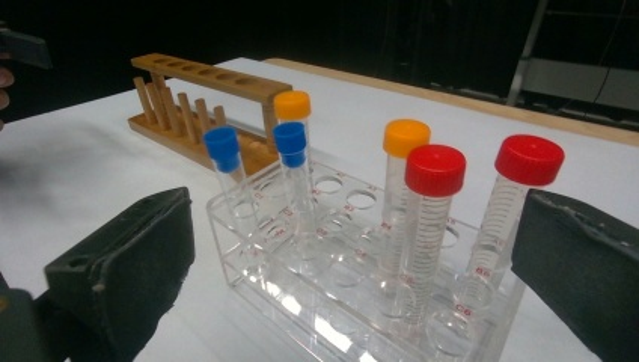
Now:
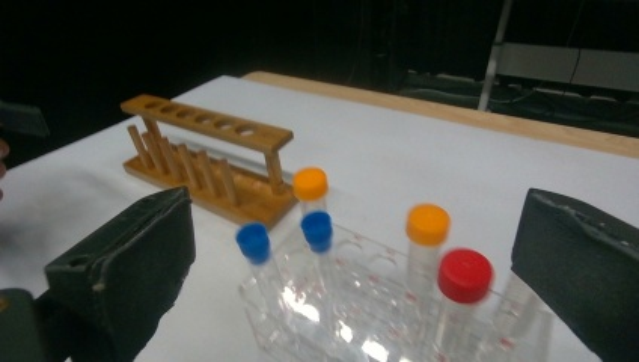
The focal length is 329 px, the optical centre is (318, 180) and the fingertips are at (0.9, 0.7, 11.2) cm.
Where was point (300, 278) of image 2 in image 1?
[274, 215]
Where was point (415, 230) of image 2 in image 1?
[392, 139]
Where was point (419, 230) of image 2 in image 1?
[397, 138]
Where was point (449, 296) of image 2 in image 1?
[416, 189]
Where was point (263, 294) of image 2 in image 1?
[231, 212]
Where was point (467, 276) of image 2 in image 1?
[436, 165]
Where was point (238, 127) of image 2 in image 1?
[239, 80]
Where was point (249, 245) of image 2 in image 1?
[216, 141]
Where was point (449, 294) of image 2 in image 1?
[415, 187]
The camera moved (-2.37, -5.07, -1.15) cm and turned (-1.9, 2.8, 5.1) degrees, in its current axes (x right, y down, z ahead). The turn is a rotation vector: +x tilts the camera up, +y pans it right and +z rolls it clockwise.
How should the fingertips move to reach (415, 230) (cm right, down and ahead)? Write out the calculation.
In image 1: (392, 139)
Lens distortion: small
Without the rotation = (392, 139) rotated by (1.9, -2.8, -5.1) degrees = (371, 123)
Shift in y = 123 - 230 = -107 px
Pixels from centre = 123 - 180 = -57 px
Depth = (focal length * move down - pixels from centre * move ahead) / shift = (329 * (-5.07) - (-57) * (-1.15)) / (-107) = (-1668.03 - 65.55) / (-107) = -1733.58 / (-107) = 16.2 cm
Right of the camera = (x - centre x) * depth / focal length = (415 - 318) * 16.2 / 329 = 4.8 cm
Down from the camera = (y - centre y) * depth / focal length = (230 - 180) * 16.2 / 329 = 2.5 cm
From the fingertips = (right, down, depth) - fingertips = (4.8, 2.5, 16.2) - (0.9, 0.7, 11.2) = (3.9, 1.8, 5.0) cm
Between the fingers? no
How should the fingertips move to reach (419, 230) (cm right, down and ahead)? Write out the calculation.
In image 1: (397, 138)
Lens distortion: small
Without the rotation = (397, 138) rotated by (1.9, -2.8, -5.1) degrees = (376, 121)
Shift in y = 121 - 230 = -109 px
Pixels from centre = 121 - 180 = -59 px
Depth = (focal length * move down - pixels from centre * move ahead) / shift = (329 * (-5.07) - (-59) * (-1.15)) / (-109) = (-1668.03 - 67.85) / (-109) = -1735.88 / (-109) = 15.9 cm
Right of the camera = (x - centre x) * depth / focal length = (419 - 318) * 15.9 / 329 = 4.9 cm
Down from the camera = (y - centre y) * depth / focal length = (230 - 180) * 15.9 / 329 = 2.4 cm
From the fingertips = (right, down, depth) - fingertips = (4.9, 2.4, 15.9) - (0.9, 0.7, 11.2) = (4.0, 1.7, 4.7) cm
Between the fingers? no
